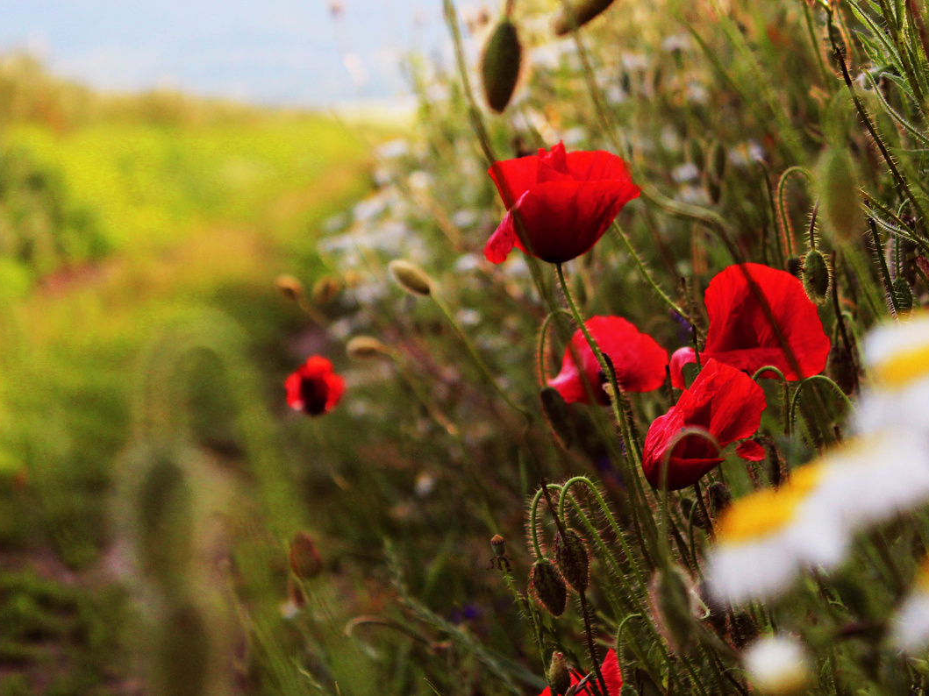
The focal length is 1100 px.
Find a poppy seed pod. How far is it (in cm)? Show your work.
Position in the image: (839, 196)
Edges: (836, 146), (840, 240)
Apparent span = √((840 - 836)² + (240 - 146)²) = 94 px
Physical span ≈ 2.2 cm
Distance = focal length × physical span / apparent span = 1100 × 2.2 / 94 = 25.7 cm
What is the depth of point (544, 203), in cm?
34.5
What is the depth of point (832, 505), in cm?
17.4
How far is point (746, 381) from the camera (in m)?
0.330
